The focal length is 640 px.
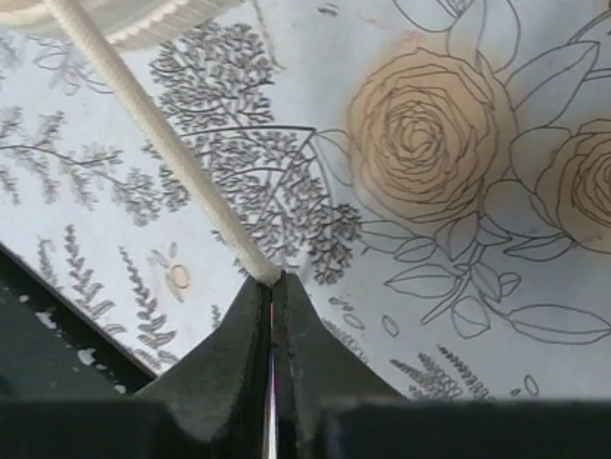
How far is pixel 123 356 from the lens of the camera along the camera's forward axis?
8.82 inches

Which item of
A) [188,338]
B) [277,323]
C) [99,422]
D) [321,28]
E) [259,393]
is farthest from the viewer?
[188,338]

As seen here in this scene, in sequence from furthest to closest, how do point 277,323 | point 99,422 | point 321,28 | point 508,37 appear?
point 321,28 → point 508,37 → point 277,323 → point 99,422

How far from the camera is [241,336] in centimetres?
10.2

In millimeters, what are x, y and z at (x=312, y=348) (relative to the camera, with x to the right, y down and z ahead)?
(1, 18, 98)

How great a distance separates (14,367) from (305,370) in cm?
21.8

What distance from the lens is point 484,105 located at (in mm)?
137

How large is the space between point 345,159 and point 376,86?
1.9cm

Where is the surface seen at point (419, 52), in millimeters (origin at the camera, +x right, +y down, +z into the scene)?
(25, -40, 143)

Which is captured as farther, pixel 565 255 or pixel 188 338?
pixel 188 338

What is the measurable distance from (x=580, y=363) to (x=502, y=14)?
7.4 cm

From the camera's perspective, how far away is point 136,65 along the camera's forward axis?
0.636 ft

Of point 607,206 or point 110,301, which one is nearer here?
point 607,206

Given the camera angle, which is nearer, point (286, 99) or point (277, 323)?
point (277, 323)

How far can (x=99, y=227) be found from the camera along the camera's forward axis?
218 millimetres

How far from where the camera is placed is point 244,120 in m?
0.175

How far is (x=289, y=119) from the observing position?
166mm

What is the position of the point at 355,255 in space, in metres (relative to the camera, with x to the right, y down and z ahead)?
(0.012, 0.006, 0.162)

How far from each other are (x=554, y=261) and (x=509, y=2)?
0.054m

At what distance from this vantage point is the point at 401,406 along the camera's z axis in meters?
0.034

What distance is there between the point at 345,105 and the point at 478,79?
3.3 cm

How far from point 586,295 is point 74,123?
16.8 centimetres

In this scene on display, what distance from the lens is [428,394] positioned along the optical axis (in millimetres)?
157
